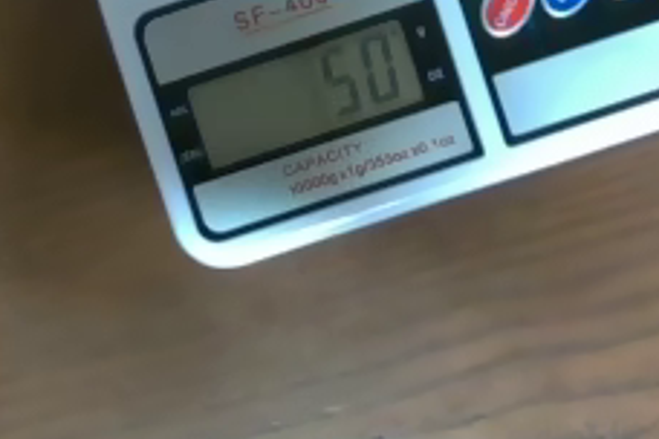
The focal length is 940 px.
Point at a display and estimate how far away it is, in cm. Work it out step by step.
Pixel: (330, 85)
Edge pixels: (200, 127), (413, 59)
Span in pixels = √((413 − 200)² + (127 − 59)²) = 224 px
Real span ≈ 5.1 cm
Distance from the camera = focal length × real span / span in pixels = 940 × 5.1 / 224 = 21.4 cm
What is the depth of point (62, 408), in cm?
23.1
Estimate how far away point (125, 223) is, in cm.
23.5
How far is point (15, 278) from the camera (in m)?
0.23
